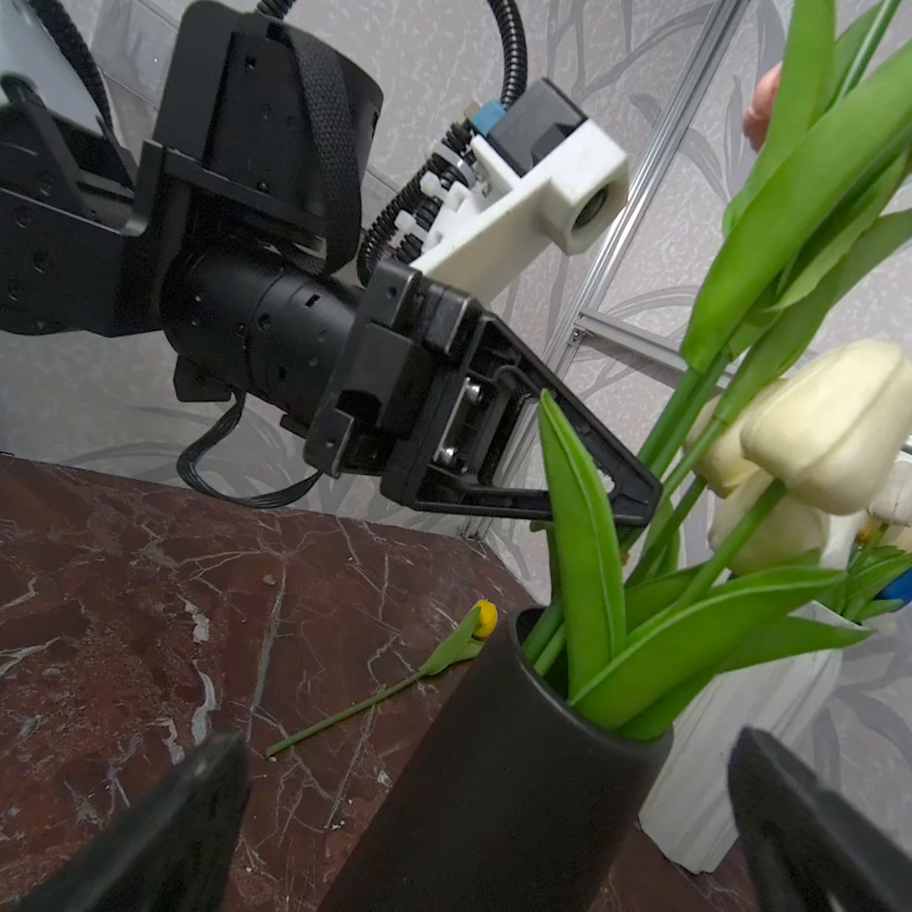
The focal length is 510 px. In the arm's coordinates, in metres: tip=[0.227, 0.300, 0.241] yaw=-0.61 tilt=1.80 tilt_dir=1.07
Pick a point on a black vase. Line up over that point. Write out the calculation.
Black vase: pixel (506, 789)
Spot straight below the gripper: below the picture
Gap right in the picture ≈ 0.037 m
Gap up in the picture ≈ 0.062 m
Picture right, in the arm's axes = (cos(yaw), sin(yaw)) = (cos(-0.61), sin(-0.61)) = (0.820, -0.573)
Picture up, in the arm's axes = (-sin(yaw), cos(yaw)) = (0.573, 0.820)
Move = gap right × picture right + gap up × picture up = 0.037 × (0.820, -0.573) + 0.062 × (0.573, 0.820) = (0.066, 0.030) m
New position = tip + move = (0.227, 0.300) + (0.066, 0.030) = (0.293, 0.330) m
Distance to move = √(0.066² + 0.030²) = 0.072 m
Lined up to begin with (within 0.02 m)? 0.072 ≥ 0.02, so no
